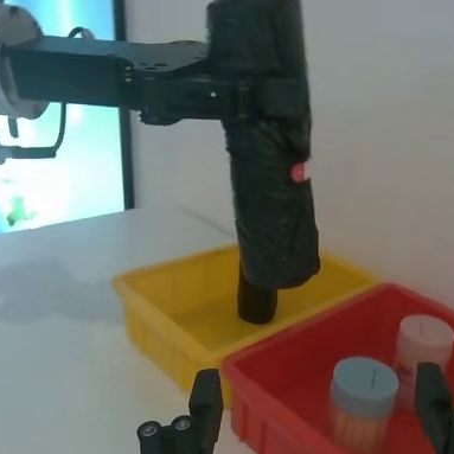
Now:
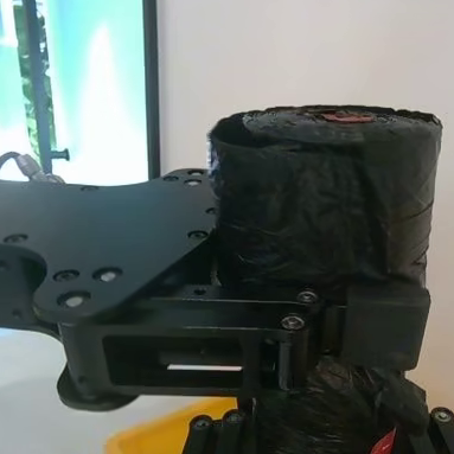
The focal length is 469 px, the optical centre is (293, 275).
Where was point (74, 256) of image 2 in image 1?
[141, 62]
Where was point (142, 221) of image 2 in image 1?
[165, 53]
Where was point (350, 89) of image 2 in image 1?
hidden
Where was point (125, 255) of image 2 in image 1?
[163, 62]
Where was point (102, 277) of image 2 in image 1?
[156, 69]
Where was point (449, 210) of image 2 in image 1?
[355, 100]
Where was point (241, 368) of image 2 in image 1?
[218, 106]
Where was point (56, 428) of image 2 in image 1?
[63, 293]
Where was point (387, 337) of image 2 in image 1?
[279, 93]
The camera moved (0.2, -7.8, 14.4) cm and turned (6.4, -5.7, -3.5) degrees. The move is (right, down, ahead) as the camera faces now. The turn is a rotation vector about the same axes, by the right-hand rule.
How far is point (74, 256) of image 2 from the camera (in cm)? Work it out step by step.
In image 1: (141, 62)
Lens distortion: small
Corrected for the turn = (141, 62) rotated by (-6.4, 5.7, 3.5) degrees = (207, 120)
Parallax in y = 120 - 256 = -136 px
Pixels from centre = 120 - 275 = -155 px
Depth = (focal length × move down - pixels from centre × move ahead) / parallax = (469 × (-7.8) - (-155) × 14.4) / (-136) = (-3658.2 - (-2232)) / (-136) = -1426.2 / (-136) = 10.5 cm
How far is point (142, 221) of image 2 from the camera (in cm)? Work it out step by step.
In image 1: (165, 53)
Lens distortion: small
Corrected for the turn = (165, 53) rotated by (-6.4, 5.7, 3.5) degrees = (230, 112)
Parallax in y = 112 - 221 = -109 px
Pixels from centre = 112 - 275 = -163 px
Depth = (focal length × move down - pixels from centre × move ahead) / parallax = (469 × (-7.8) - (-163) × 14.4) / (-109) = (-3658.2 - (-2347.2)) / (-109) = -1311 / (-109) = 12.0 cm
